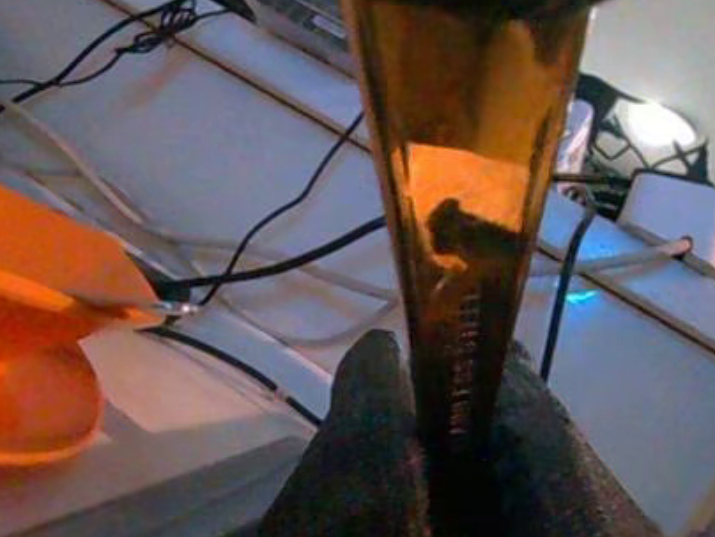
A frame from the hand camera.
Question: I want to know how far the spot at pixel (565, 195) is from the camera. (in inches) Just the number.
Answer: 19.8

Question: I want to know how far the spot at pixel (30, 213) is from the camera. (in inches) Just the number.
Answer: 14.8

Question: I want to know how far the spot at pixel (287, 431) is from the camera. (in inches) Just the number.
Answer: 18.8

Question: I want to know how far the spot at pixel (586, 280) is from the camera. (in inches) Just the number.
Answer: 19.0

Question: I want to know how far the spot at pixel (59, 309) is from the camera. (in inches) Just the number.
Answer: 9.5

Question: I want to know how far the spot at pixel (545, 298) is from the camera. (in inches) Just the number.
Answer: 19.1

